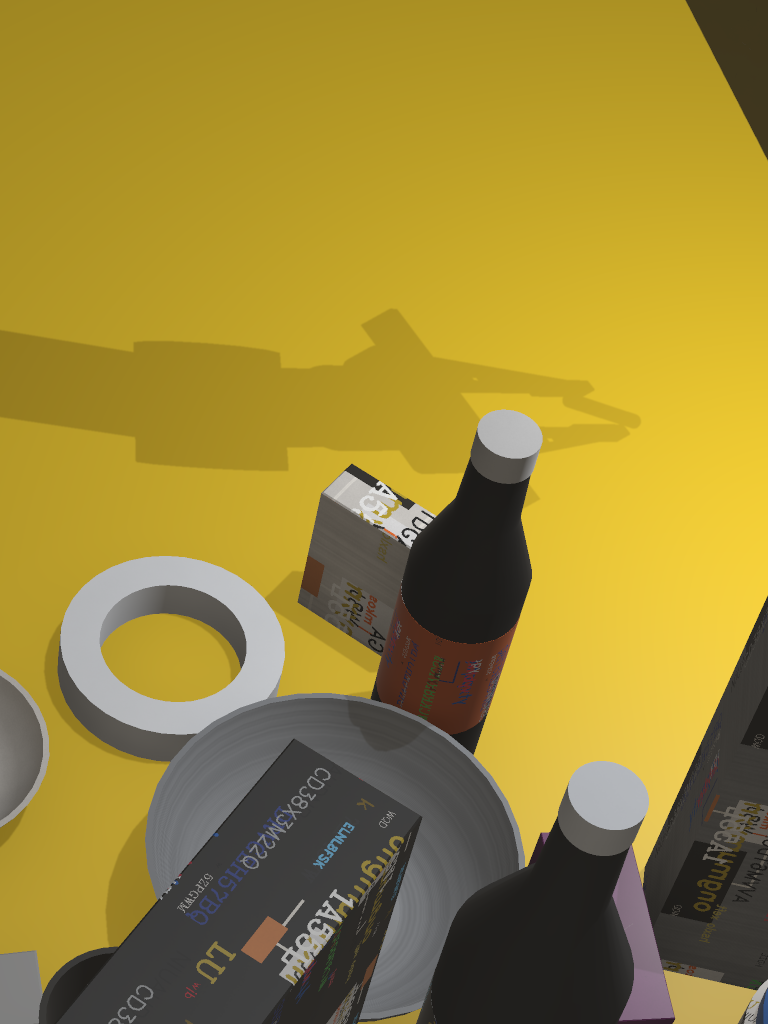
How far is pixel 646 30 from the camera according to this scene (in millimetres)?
1672

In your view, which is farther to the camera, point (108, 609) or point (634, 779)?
point (108, 609)

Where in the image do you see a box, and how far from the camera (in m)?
[360,555], 1.222 m

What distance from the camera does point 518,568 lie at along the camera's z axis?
1.112 meters

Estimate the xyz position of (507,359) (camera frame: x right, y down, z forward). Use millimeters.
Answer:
(75, -92, 1429)

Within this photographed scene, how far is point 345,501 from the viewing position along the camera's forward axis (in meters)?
1.208

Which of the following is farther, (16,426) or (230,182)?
(230,182)

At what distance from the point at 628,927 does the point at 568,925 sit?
0.224 meters

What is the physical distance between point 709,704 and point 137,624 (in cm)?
31.1

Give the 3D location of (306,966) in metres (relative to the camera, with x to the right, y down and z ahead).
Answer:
(-0.026, 0.153, 0.796)

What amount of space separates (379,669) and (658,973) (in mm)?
212

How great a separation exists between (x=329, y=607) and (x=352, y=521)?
2.84 inches

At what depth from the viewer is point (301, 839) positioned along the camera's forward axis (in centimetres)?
82.8

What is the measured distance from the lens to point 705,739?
3.640 ft

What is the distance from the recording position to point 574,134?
62.28 inches

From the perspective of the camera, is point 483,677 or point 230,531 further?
point 230,531

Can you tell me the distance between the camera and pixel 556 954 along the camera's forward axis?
895 mm

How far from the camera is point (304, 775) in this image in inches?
33.32
